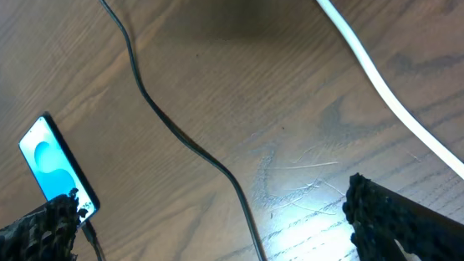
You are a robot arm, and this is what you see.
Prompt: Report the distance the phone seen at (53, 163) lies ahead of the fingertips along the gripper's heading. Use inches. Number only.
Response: 9.2

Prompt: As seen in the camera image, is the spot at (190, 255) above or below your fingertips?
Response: below

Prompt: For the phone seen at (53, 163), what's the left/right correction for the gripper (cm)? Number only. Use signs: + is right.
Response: -20.4

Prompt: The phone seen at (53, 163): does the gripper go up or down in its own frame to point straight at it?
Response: down

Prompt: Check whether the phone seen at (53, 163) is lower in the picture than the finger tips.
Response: no

